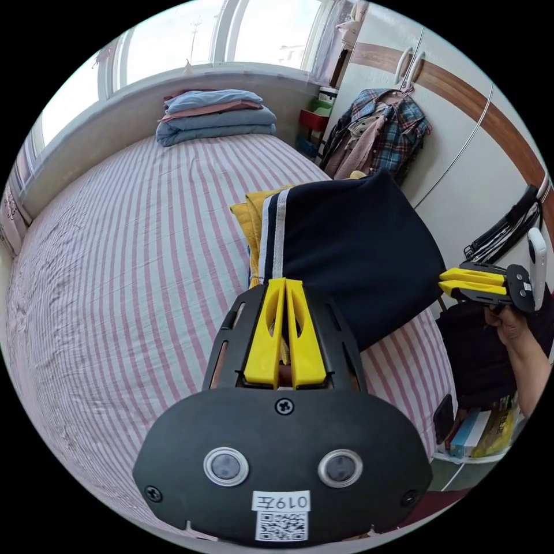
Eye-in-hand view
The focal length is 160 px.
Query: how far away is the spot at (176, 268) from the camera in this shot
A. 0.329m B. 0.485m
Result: A
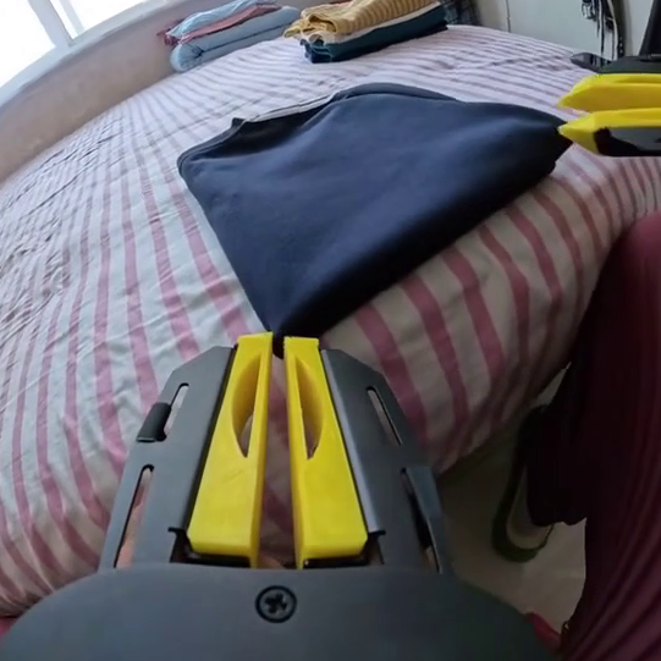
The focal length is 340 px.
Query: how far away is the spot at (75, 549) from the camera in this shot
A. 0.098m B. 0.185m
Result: B
